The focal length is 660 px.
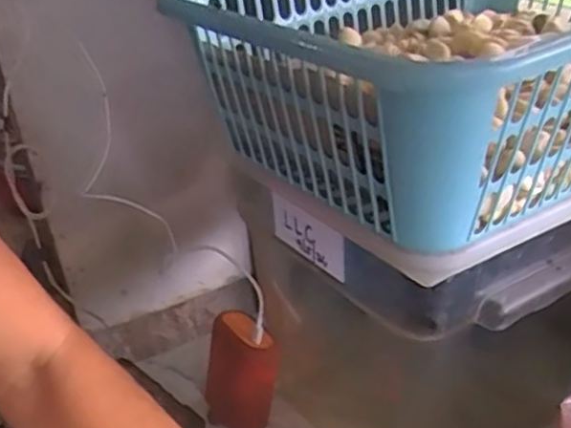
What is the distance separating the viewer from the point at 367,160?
1.328 feet

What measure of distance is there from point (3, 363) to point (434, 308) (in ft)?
0.929

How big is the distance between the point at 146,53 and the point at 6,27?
0.302 metres

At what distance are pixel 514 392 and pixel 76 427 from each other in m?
0.570

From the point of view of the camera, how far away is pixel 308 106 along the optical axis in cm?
42.8

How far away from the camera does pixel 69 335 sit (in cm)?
32.3

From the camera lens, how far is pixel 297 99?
0.434 meters

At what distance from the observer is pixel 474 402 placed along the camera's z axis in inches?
28.94

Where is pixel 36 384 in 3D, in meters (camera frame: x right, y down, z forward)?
(-0.125, 0.085, 0.314)

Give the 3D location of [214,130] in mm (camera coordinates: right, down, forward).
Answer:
(-139, -153, 1307)

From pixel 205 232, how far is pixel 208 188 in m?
0.091

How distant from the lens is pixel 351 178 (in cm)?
42.9

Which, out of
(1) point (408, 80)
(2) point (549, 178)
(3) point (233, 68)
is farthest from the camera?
(3) point (233, 68)

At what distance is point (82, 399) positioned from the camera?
1.001 feet

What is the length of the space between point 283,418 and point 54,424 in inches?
17.65

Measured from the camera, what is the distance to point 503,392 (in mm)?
737

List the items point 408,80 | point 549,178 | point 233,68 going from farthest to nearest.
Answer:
1. point 233,68
2. point 549,178
3. point 408,80

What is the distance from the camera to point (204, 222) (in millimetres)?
1369

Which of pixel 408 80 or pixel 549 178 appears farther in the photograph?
pixel 549 178

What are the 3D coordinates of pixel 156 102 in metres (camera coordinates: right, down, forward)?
(-0.261, -0.214, 1.364)

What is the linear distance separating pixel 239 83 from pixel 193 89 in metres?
0.853
